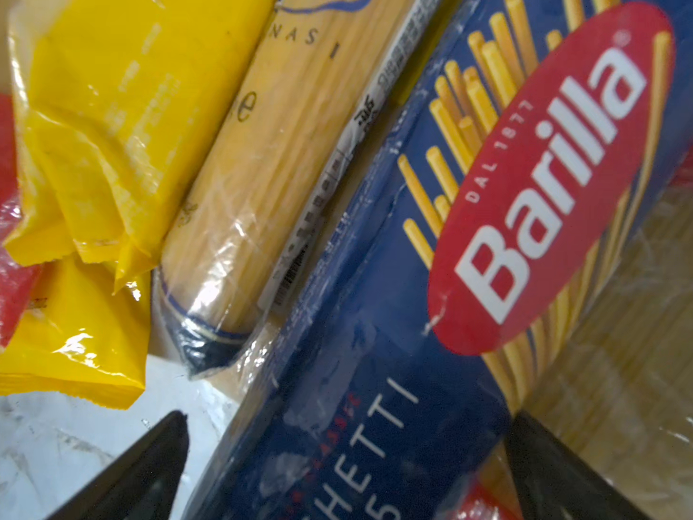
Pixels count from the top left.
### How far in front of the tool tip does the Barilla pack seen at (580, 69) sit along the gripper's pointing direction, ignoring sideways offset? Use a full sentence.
Moving straight along its axis, the tool tip reaches the level of the Barilla pack seen at (580, 69) after 1.8 centimetres.

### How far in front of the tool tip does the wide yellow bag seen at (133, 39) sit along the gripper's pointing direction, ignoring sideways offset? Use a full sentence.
Moving straight along its axis, the tool tip reaches the level of the wide yellow bag seen at (133, 39) after 5.3 centimetres.

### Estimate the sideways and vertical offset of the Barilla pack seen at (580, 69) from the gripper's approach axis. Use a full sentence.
It's 5.3 centimetres to the right and 8.8 centimetres up in the gripper's frame.

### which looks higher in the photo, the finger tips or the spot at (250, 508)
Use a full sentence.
The finger tips are higher in the photo.

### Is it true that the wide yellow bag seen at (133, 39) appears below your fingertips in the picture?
No.

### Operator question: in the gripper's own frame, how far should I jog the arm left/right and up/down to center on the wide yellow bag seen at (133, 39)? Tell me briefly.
Shift 6.4 centimetres to the left and 9.6 centimetres up.

